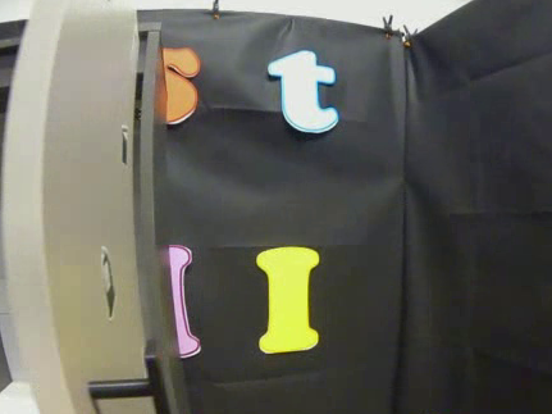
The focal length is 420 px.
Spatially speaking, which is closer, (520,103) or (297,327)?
(520,103)

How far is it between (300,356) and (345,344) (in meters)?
0.127

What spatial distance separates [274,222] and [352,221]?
0.671 ft

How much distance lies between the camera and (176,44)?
100.8 centimetres

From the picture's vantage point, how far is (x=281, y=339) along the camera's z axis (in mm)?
998

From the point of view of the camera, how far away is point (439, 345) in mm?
943

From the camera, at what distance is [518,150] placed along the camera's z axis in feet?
2.464

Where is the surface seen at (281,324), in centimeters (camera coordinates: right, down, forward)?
(0.9, 33.3, 100.1)

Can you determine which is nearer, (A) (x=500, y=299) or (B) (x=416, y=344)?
(A) (x=500, y=299)

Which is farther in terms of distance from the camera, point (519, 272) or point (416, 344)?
point (416, 344)

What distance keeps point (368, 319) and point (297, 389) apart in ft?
0.929

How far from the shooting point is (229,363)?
0.965 m

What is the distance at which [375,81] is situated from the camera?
43.87 inches

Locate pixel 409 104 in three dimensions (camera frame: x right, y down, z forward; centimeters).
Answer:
(36.9, -34.2, 112.2)

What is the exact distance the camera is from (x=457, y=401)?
0.847m

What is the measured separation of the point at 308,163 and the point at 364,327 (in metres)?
0.513

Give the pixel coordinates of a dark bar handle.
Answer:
(123,387)

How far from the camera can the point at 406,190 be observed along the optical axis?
1116 millimetres
